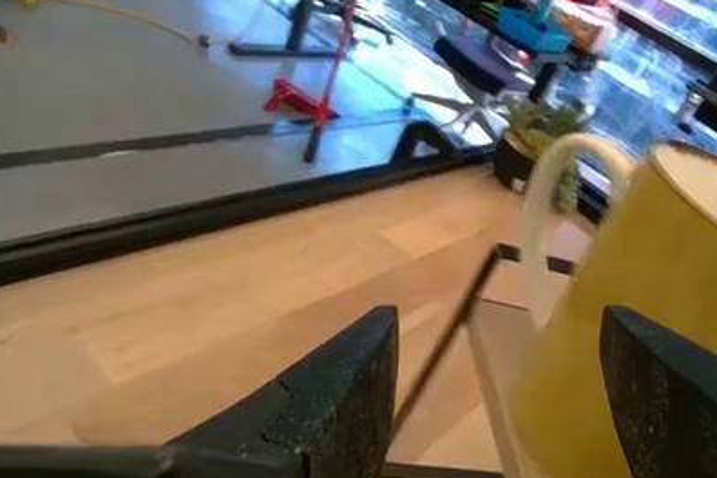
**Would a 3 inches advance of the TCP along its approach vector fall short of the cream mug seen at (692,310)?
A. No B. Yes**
A. No

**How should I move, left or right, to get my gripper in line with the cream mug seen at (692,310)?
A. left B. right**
B. right

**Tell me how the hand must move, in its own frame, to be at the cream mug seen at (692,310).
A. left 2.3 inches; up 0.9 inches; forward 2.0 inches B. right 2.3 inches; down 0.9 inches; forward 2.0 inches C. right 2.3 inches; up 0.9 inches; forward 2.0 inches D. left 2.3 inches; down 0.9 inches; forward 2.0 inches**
B. right 2.3 inches; down 0.9 inches; forward 2.0 inches

